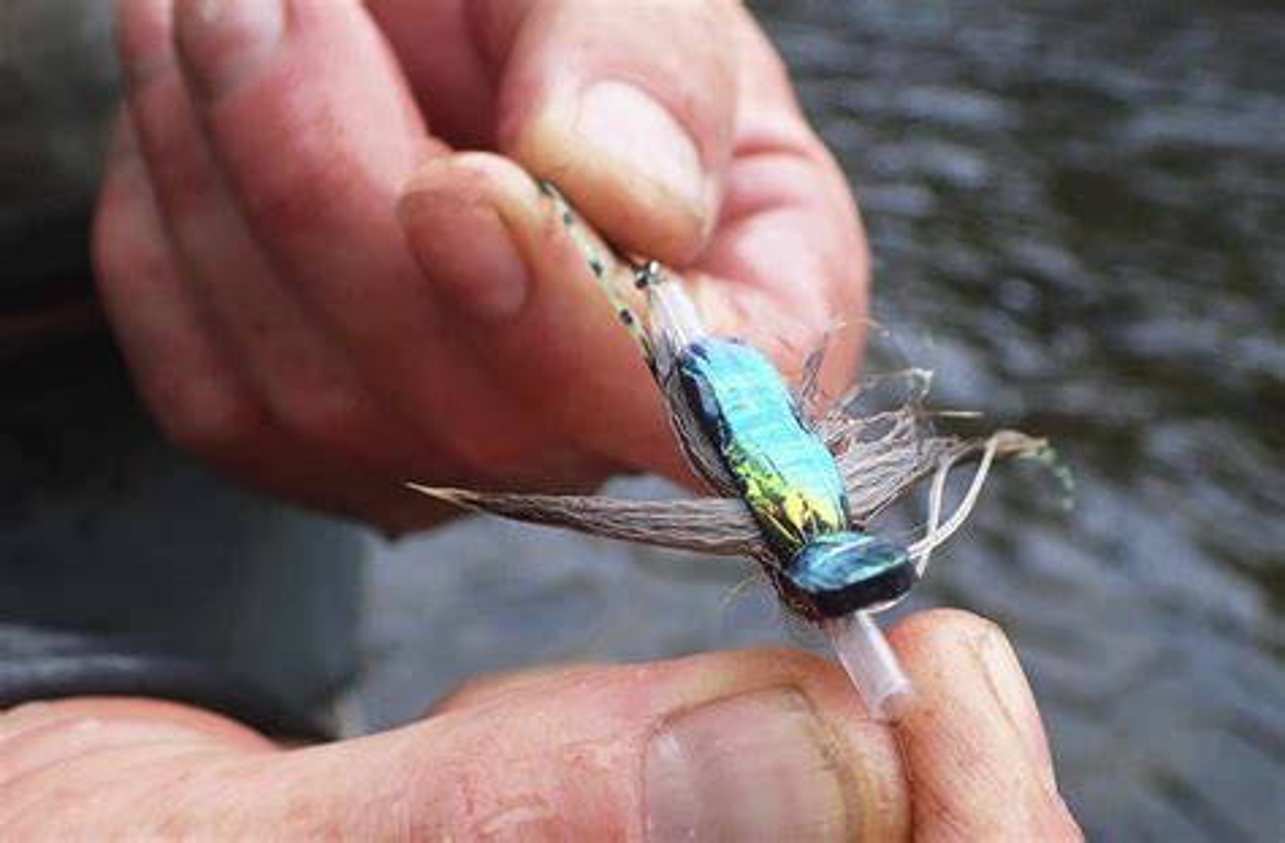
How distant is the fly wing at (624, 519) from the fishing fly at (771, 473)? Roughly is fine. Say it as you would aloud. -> Fourteen millimetres.
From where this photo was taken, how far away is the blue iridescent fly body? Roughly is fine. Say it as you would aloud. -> Two hundred millimetres.
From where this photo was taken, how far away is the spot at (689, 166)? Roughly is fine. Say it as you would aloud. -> Two hundred eighty-four millimetres.
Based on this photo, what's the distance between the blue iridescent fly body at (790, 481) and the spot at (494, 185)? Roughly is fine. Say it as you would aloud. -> Seventy-nine millimetres.
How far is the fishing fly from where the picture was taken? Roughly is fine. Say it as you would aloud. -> Two hundred one millimetres.
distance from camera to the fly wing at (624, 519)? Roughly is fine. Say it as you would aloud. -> One hundred ninety-three millimetres.
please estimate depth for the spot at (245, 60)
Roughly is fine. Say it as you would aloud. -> Two hundred ninety-one millimetres.
